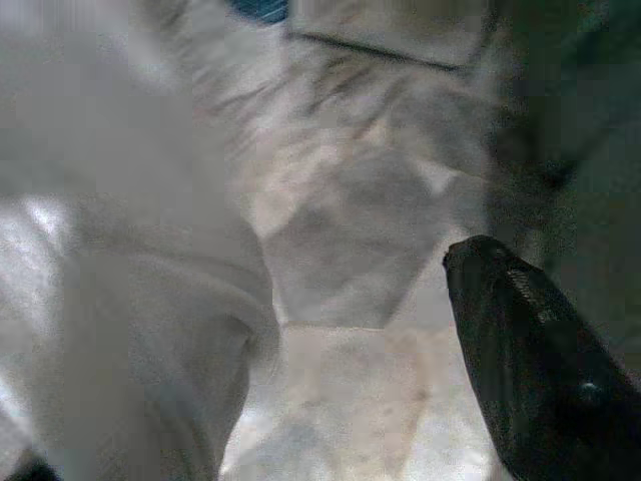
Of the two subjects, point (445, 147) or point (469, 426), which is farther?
point (445, 147)

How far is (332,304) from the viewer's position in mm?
806

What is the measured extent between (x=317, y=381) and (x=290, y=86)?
71.2cm

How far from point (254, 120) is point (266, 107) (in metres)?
0.051

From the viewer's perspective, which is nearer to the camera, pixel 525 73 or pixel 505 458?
pixel 505 458

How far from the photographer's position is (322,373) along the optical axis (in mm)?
740

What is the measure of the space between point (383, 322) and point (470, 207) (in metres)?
0.335

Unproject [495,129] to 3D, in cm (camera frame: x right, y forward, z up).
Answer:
(44.2, 101.6, 27.5)

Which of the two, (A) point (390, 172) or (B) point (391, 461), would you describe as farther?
(A) point (390, 172)

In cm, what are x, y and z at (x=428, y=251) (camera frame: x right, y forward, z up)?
(23.1, 86.3, -2.6)

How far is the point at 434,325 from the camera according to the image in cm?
80.1

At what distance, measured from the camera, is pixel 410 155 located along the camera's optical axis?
95.9cm

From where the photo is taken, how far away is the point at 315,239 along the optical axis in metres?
0.857

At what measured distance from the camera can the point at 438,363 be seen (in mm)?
769

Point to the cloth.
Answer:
[120,251]

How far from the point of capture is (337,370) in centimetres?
74.5

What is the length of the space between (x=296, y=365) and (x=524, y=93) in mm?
859

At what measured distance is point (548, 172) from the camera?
897 mm
